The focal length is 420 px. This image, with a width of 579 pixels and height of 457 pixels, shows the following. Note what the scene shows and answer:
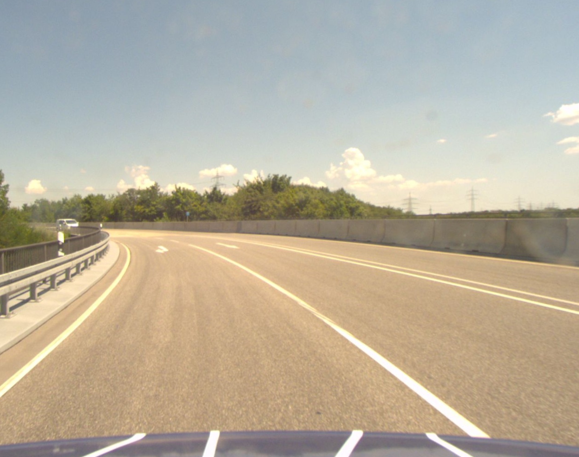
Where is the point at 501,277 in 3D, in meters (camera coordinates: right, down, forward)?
(4.87, 1.14, 11.17)

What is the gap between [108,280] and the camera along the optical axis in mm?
11413

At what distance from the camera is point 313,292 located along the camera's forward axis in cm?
951

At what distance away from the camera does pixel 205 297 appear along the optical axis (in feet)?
29.7

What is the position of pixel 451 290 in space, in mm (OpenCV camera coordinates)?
(3189, 1270, 9447)

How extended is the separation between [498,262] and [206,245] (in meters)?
15.6

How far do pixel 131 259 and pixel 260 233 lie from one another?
19635 mm

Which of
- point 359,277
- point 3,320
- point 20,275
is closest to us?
point 3,320

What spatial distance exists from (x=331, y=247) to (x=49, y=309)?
15133mm

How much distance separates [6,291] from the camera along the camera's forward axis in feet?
19.5

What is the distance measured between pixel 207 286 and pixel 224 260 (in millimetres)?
6202

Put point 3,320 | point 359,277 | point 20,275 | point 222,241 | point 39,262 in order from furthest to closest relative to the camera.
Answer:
point 222,241, point 359,277, point 39,262, point 20,275, point 3,320

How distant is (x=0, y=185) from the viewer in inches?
1720

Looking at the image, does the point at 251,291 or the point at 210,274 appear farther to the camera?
the point at 210,274

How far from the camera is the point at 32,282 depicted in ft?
23.3

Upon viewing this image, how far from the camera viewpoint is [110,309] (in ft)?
25.4

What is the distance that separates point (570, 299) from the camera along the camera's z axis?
852 centimetres

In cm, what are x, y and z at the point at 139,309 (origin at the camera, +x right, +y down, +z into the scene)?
(-292, 156, 773)

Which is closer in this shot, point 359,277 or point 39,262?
point 39,262

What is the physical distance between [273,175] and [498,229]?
39.5 m

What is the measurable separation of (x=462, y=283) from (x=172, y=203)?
223 feet

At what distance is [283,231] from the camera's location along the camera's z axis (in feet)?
108

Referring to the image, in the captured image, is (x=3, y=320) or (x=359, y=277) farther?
(x=359, y=277)
